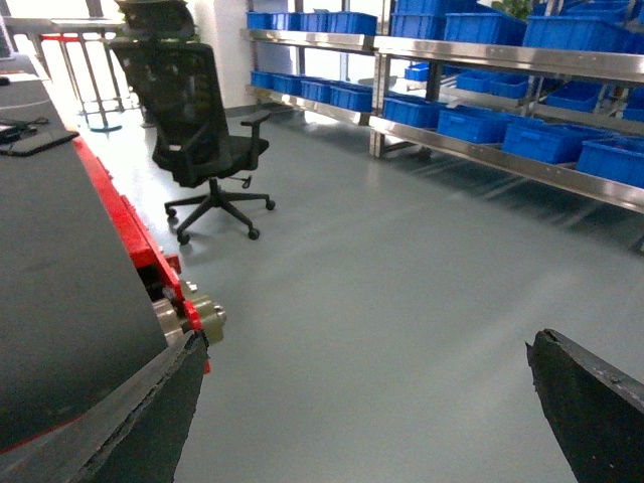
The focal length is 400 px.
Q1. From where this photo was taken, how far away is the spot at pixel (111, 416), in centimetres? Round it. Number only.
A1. 7

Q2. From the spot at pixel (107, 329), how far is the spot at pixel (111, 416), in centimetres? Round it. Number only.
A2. 42

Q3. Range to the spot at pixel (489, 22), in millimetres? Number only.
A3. 2176

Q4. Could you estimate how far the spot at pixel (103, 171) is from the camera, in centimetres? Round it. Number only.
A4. 84

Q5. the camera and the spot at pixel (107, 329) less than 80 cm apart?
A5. Yes

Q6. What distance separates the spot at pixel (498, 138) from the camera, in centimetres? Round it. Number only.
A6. 256

